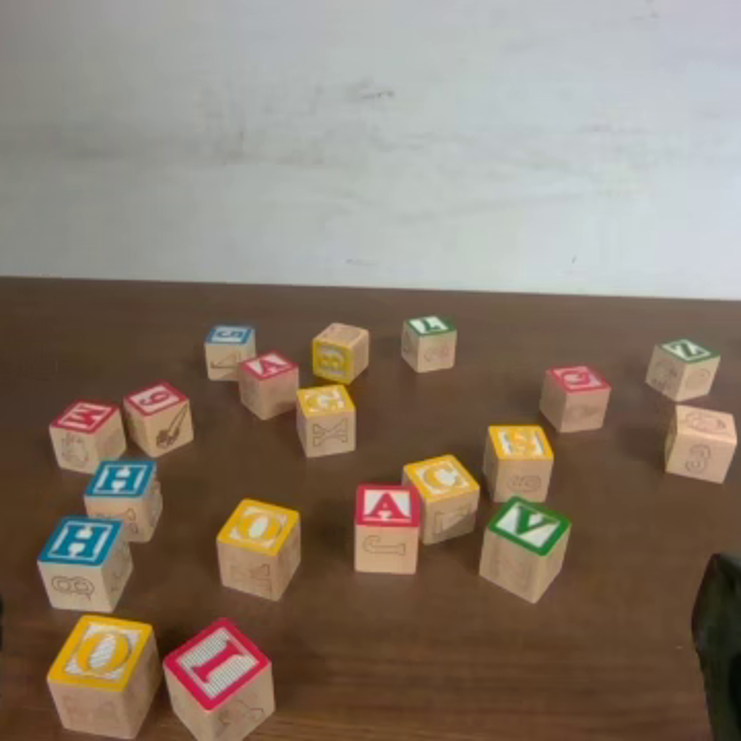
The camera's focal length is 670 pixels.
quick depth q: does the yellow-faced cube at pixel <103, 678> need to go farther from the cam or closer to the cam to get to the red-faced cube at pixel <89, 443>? Farther
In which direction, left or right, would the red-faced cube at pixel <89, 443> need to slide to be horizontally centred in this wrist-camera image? Right
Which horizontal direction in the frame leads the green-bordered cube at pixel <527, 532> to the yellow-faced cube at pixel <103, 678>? Left
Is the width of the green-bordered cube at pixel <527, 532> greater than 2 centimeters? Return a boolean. True
